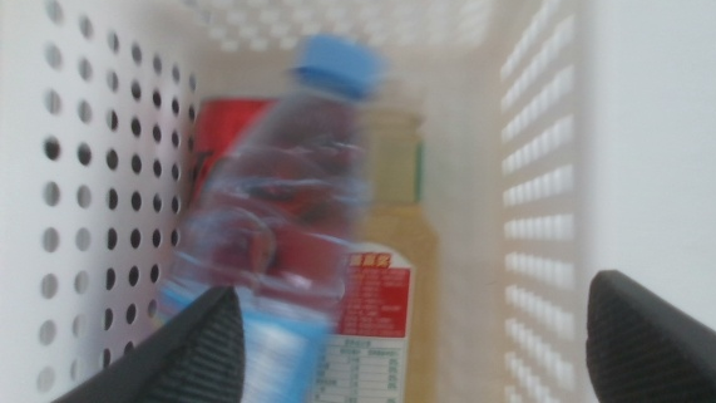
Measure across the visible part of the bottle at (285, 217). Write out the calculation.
Physical size: about 6.0 cm
Edge pixels: (201, 192), (351, 238)
Apparent size = sqrt((351 - 201)^2 + (238 - 192)^2) = 157 px
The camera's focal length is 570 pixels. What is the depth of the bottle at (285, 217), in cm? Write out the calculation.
Depth = focal length * physical size / apparent size = 570 * 6.0 / 157 = 21.8 cm
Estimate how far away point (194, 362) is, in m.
0.095
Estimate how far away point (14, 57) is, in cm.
17.4
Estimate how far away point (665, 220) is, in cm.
29.7
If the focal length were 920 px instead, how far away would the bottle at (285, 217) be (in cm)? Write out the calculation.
Depth = focal length * physical size / apparent size = 920 * 6.0 / 157 = 35.2 cm
